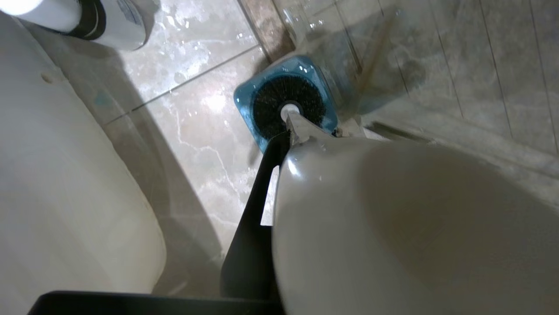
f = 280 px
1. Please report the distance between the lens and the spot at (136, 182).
The distance between the camera and the spot at (136, 182) comes out to 501 mm.
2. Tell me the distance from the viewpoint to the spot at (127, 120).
The distance between the camera and the spot at (127, 120) comes out to 474 mm.
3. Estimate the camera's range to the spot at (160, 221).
Seen from the camera, the spot at (160, 221) lies at a depth of 524 mm.
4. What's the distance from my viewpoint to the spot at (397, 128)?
The spot at (397, 128) lies at roughly 525 mm from the camera.
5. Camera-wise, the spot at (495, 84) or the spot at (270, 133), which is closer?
Between the spot at (495, 84) and the spot at (270, 133), the lens is nearest to the spot at (270, 133).
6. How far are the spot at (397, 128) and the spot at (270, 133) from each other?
A string stretched from the spot at (397, 128) to the spot at (270, 133) would measure 304 mm.
